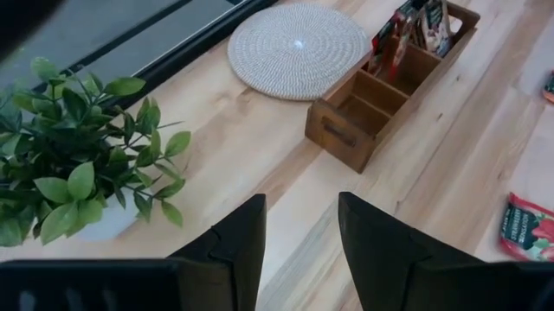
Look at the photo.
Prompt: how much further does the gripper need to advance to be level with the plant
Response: 8.6 cm.

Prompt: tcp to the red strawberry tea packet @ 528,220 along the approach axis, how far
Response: 13.8 cm.

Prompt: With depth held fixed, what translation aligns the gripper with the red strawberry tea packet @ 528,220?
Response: Right 23.3 cm, then down 9.4 cm.

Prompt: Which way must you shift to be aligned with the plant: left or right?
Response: Left.

